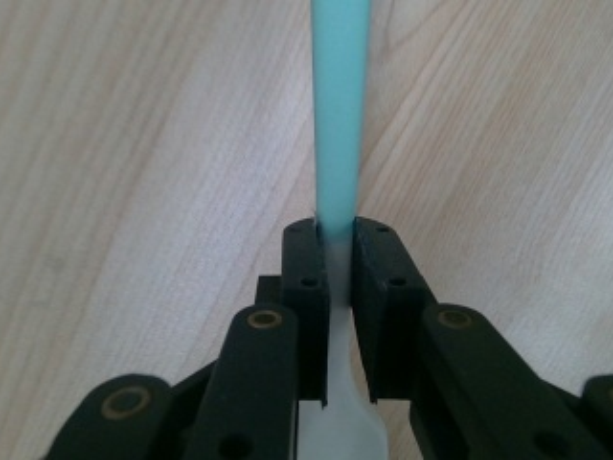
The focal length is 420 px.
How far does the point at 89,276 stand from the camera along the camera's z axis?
13.8 centimetres

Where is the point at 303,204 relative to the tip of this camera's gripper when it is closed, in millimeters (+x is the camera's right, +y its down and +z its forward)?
(-8, -15, 22)

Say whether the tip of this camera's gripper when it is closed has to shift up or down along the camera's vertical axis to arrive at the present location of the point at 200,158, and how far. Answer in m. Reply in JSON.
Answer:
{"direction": "up", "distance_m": 0.030}

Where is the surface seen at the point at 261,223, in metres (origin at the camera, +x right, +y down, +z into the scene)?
(-0.015, -0.002, 0.135)

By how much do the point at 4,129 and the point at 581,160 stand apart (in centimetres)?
18.9

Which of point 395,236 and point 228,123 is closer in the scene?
point 395,236

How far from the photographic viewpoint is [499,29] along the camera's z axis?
130mm

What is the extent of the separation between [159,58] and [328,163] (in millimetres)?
81

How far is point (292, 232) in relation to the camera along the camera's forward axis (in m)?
0.099

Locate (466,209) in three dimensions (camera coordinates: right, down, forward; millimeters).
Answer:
(50, -6, 133)

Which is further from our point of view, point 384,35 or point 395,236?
point 384,35

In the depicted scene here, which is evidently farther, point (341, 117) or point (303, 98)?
point (303, 98)

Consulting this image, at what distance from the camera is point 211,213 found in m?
0.136

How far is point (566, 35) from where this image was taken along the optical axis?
0.425 feet

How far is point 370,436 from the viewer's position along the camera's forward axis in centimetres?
12.0

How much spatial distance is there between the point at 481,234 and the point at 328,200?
0.063m

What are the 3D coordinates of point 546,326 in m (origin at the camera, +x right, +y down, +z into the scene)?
(0.076, 0.031, 0.134)

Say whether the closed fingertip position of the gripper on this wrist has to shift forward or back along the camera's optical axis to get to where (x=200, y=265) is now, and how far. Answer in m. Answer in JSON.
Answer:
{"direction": "forward", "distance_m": 0.024}

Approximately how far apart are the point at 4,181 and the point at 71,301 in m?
0.048

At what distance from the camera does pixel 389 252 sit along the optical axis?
0.088 metres

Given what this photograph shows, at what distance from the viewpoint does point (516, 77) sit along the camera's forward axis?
131mm

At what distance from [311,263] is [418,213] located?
0.200 ft

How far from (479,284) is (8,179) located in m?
0.161

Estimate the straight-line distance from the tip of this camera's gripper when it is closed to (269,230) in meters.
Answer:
0.030

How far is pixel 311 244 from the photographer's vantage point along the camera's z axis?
0.093 metres
